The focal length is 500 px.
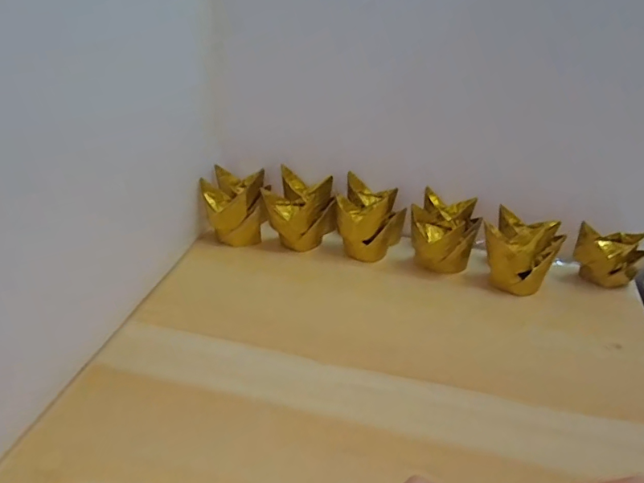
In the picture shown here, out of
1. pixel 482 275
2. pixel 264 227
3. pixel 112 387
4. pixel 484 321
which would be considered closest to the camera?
pixel 112 387

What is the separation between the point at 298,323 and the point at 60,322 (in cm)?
22.2

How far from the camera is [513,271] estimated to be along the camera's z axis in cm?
46.9

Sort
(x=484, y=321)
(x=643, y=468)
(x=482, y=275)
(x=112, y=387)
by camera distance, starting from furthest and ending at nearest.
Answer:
(x=482, y=275) → (x=484, y=321) → (x=112, y=387) → (x=643, y=468)

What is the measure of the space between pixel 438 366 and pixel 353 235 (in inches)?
6.42

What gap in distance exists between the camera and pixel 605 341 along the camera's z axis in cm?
42.3

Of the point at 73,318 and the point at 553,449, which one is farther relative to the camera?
the point at 73,318

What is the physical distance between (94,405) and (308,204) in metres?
0.262

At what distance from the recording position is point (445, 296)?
481mm

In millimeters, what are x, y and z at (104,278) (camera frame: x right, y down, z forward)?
(-216, 37, 520)

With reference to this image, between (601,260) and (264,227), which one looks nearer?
(601,260)

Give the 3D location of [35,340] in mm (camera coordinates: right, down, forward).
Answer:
(-251, 87, 462)

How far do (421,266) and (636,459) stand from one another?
0.248m

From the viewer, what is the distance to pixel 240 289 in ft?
1.597

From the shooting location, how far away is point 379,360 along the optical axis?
0.423 meters

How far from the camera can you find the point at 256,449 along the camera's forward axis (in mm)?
344

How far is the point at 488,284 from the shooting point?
0.499 metres

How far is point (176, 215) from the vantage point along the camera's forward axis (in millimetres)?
573

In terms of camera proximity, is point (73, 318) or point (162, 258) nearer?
point (73, 318)

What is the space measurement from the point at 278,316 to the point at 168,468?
15.7 centimetres

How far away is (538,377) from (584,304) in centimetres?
10.6

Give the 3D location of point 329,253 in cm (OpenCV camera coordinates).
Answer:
(0.8, 1.3, 53.7)

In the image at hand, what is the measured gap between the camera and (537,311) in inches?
18.19
